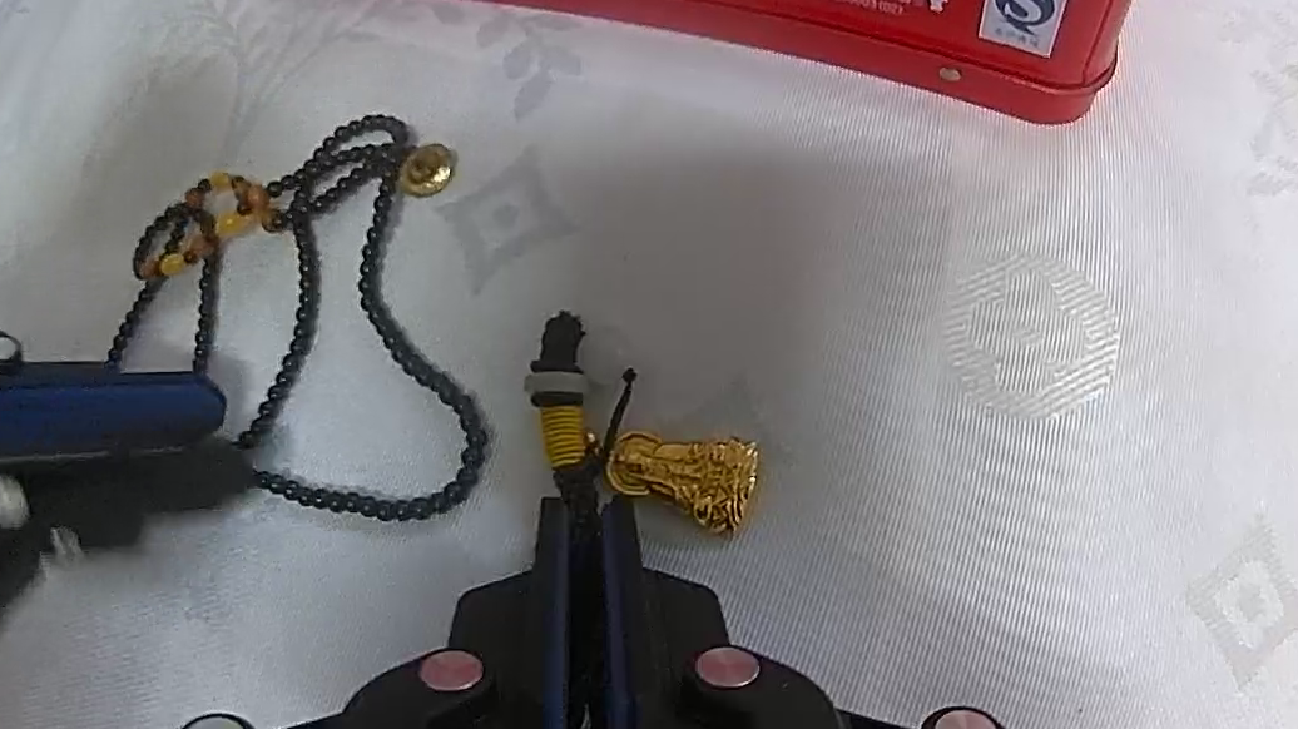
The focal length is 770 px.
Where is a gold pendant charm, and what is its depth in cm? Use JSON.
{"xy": [711, 477], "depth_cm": 12.2}
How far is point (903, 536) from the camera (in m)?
0.11
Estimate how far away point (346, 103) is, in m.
0.18
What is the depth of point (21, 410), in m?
0.11
